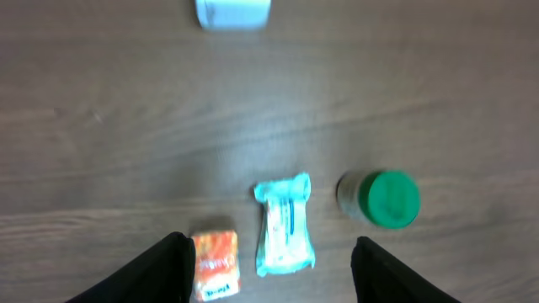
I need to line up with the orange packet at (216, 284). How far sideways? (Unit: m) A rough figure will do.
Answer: Left by 0.06 metres.
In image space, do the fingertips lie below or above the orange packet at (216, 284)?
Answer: Above.
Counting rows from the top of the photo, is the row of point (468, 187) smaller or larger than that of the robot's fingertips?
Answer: Smaller.
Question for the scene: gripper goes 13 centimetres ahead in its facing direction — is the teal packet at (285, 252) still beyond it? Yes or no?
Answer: Yes.
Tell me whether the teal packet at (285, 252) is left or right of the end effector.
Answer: Right.
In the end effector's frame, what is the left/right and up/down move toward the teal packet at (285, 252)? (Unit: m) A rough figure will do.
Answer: Right by 0.02 metres, down by 0.18 metres.
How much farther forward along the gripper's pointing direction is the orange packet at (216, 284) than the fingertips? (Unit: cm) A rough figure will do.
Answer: About 14 centimetres.
